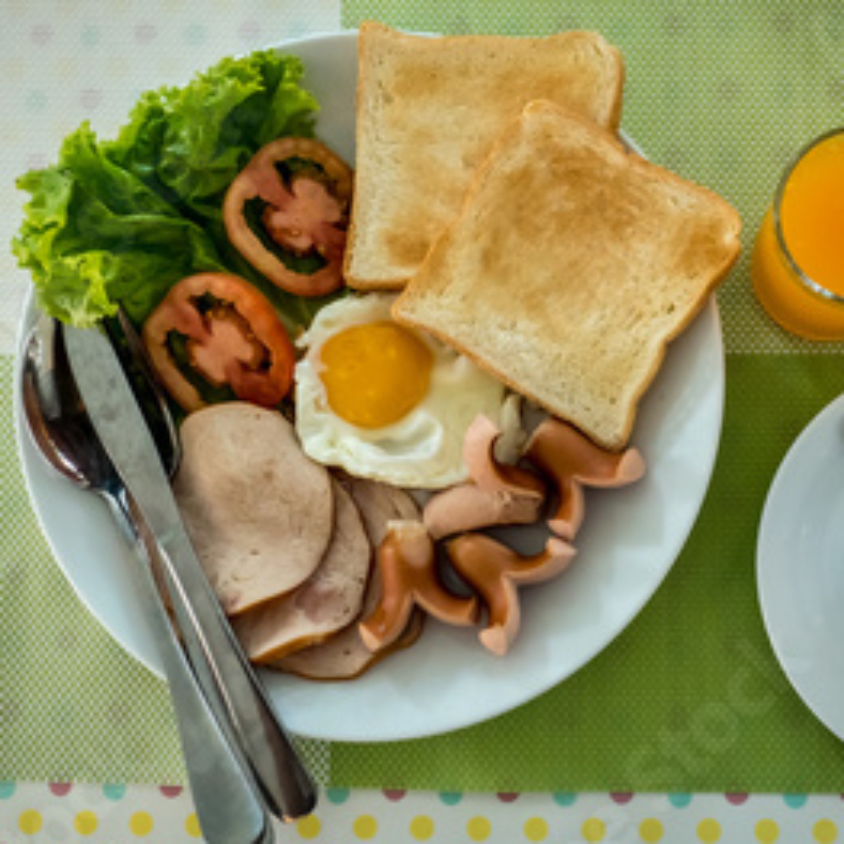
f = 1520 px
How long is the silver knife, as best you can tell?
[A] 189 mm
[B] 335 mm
[A] 189 mm
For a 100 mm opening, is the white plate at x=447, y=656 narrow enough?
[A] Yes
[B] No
[B] No
